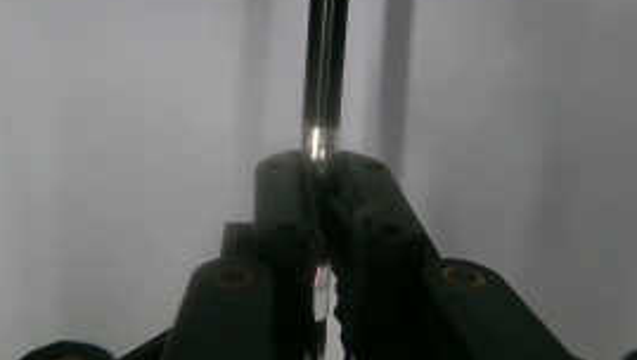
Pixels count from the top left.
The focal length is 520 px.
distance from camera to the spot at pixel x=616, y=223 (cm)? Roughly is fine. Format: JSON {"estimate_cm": 16}
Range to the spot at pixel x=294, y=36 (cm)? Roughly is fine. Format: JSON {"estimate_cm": 15}
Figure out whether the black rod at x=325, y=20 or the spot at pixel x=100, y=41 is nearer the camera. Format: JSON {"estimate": "black rod at x=325, y=20"}
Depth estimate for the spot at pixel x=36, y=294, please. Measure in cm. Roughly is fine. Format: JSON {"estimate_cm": 18}
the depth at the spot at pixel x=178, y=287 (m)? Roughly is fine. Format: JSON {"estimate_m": 0.17}
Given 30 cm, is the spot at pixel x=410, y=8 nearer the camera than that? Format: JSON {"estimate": true}
